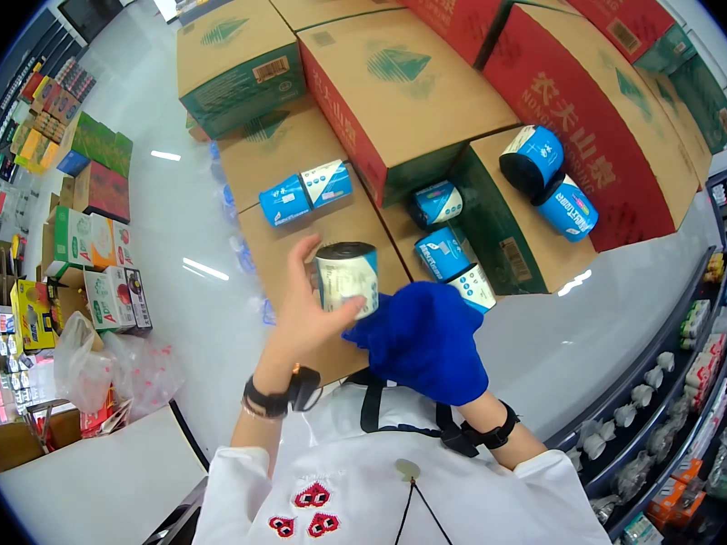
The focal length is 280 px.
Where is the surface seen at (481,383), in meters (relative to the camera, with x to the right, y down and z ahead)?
(0.139, 0.130, 0.291)

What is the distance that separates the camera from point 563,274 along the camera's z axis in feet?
1.145

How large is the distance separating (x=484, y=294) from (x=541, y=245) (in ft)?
0.460

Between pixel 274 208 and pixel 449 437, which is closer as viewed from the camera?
pixel 449 437

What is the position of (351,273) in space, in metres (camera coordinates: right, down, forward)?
(-0.013, 0.002, 0.321)

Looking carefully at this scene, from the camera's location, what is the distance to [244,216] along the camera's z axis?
1.763 feet

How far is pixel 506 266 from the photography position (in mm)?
444

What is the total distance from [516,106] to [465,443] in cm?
54.6

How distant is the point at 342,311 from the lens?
316mm

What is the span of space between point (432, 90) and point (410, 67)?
0.216 feet

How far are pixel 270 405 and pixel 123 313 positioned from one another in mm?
1516

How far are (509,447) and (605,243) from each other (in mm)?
351

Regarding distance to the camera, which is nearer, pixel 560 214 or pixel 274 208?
pixel 560 214

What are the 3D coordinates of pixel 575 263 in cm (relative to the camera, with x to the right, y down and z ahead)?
(33.7, -1.6, 35.1)

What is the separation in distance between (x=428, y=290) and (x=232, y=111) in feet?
1.870

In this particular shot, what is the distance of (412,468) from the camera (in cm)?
25.2

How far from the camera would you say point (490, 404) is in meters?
0.304

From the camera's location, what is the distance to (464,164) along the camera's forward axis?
425 millimetres

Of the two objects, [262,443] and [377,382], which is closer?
[262,443]

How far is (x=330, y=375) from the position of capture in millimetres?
502

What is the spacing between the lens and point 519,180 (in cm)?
34.0
